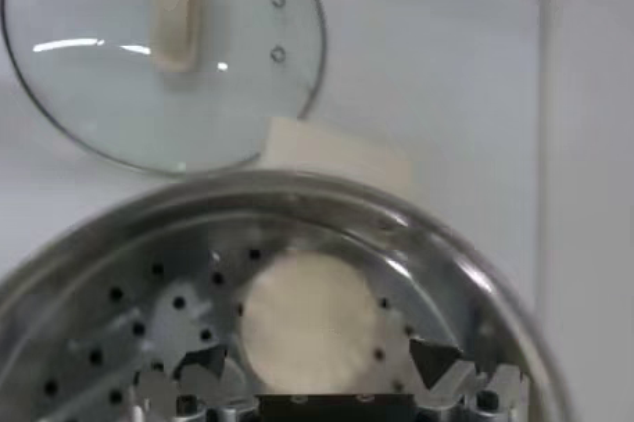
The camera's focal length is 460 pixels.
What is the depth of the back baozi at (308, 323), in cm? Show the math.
Actual span ≈ 7.8 cm
Endpoints: (240, 323), (380, 323)
Span in pixels = 380 - 240 = 140 px
Distance = focal length × actual span / span in pixels = 460 × 7.8 / 140 = 25.6 cm
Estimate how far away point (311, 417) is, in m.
0.154
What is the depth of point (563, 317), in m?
0.427
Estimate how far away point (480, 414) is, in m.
0.147
